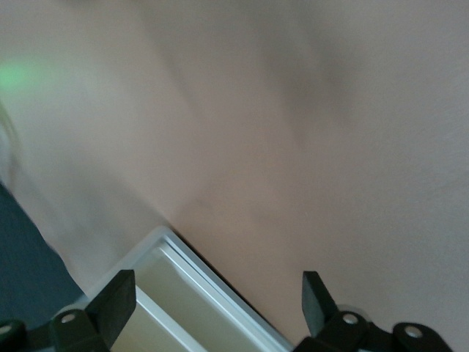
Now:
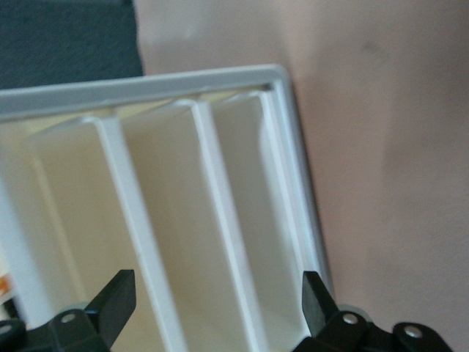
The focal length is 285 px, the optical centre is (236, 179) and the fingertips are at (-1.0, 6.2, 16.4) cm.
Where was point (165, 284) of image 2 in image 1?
out of view
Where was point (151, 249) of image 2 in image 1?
out of view
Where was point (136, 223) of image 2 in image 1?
out of view
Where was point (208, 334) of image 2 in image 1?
out of view
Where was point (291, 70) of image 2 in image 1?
[169, 224]
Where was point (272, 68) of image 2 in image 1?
[158, 229]
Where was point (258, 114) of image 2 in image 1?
[167, 260]
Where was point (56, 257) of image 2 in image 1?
out of view
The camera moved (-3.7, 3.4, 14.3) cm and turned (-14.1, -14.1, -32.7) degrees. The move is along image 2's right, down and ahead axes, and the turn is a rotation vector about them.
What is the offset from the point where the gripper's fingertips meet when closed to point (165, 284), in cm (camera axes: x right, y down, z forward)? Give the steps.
Match in image 1: out of view, so can't triangulate
Estimated depth: about 19.0 cm
Right of the camera = (x - centre x) * depth / focal length = (165 - 236) * 19.0 / 285 = -4.7 cm
Down from the camera = (y - centre y) * depth / focal length = (284 - 179) * 19.0 / 285 = 7.0 cm
Offset = (right, down, depth) - fingertips = (-4.7, 7.0, 19.0) - (-1.0, 6.2, 16.4) = (-3.7, 0.8, 2.6) cm
Between the fingers? no
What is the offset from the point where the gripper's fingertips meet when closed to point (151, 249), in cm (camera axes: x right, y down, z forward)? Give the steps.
Match in image 1: out of view, so can't triangulate
Estimated depth: about 18.5 cm
Right of the camera = (x - centre x) * depth / focal length = (151 - 236) * 18.5 / 285 = -5.5 cm
Down from the camera = (y - centre y) * depth / focal length = (249 - 179) * 18.5 / 285 = 4.5 cm
Offset = (right, down, depth) - fingertips = (-5.5, 4.5, 18.5) - (-1.0, 6.2, 16.4) = (-4.5, -1.7, 2.1) cm
Between the fingers? no
